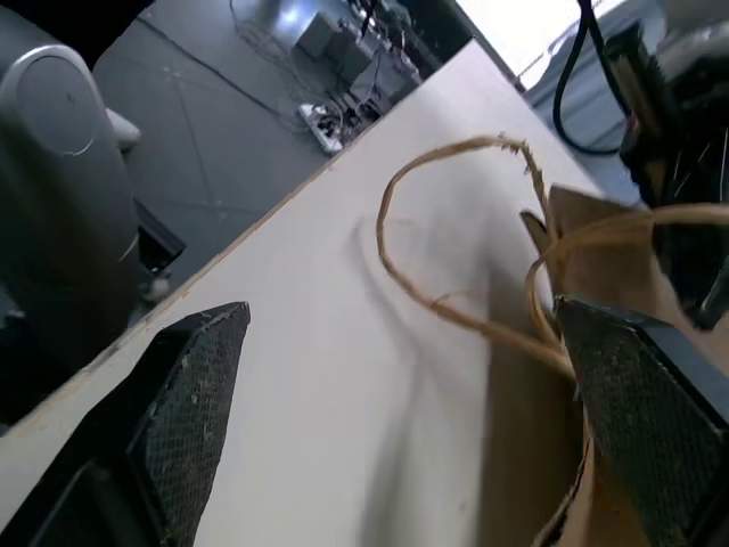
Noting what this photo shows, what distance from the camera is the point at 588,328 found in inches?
3.54

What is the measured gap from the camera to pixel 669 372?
2.58 inches

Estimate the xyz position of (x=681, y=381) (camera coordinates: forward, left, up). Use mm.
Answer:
(64, -46, -15)

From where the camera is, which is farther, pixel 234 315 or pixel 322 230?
pixel 322 230

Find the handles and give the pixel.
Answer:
(383,215)

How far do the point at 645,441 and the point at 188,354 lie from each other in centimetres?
7.4

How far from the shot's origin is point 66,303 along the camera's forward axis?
1.224ft

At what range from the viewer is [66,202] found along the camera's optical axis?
0.300 meters

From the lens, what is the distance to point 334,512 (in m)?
0.114

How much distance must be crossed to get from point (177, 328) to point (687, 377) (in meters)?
0.079

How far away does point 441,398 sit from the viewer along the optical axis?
16.7cm

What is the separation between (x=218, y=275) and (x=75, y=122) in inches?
9.00

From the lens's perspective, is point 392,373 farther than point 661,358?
Yes

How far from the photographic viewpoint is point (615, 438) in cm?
8.0

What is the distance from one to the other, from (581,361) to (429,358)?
0.086m

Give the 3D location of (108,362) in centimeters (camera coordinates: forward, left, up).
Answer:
(10.4, 5.8, -2.1)

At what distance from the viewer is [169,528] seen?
6.3 centimetres

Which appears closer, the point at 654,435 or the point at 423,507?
the point at 654,435
